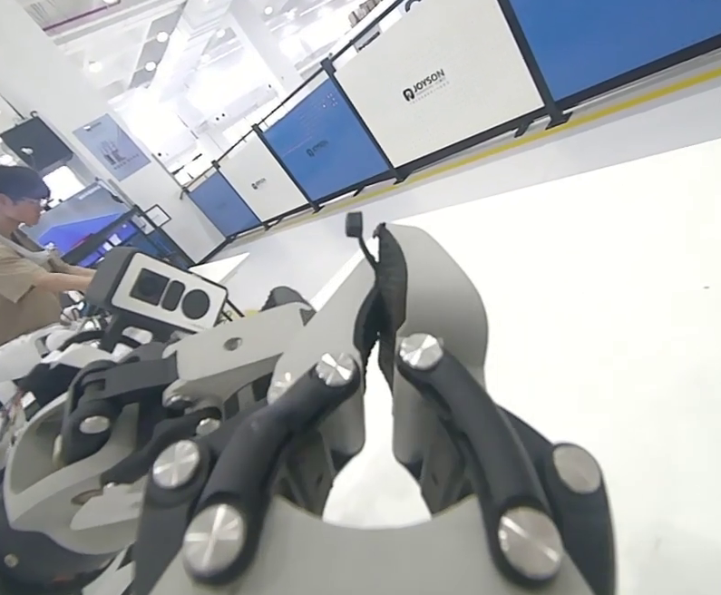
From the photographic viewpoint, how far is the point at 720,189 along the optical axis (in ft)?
1.06

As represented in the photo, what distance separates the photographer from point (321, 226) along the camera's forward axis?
3.08 metres

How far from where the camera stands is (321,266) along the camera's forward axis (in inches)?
97.70

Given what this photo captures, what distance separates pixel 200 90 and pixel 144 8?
1.27 m

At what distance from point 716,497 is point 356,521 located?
0.744 ft

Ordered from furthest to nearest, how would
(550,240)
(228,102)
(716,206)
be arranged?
(228,102)
(550,240)
(716,206)

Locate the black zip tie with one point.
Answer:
[355,224]

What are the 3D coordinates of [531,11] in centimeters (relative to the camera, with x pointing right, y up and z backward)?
(85.1, 140.8, -185.9)

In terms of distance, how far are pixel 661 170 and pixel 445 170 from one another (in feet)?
7.44

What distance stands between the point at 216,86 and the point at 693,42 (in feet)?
19.08

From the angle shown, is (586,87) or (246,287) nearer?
(586,87)

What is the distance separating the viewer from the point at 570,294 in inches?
13.83

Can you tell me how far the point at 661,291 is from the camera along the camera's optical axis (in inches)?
11.50

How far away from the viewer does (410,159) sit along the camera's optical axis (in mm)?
2872

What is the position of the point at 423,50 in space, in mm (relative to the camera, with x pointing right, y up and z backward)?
(383, 1444, -2271)

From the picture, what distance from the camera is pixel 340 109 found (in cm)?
281.7

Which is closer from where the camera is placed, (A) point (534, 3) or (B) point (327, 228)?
(A) point (534, 3)

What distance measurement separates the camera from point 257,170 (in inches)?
143.64
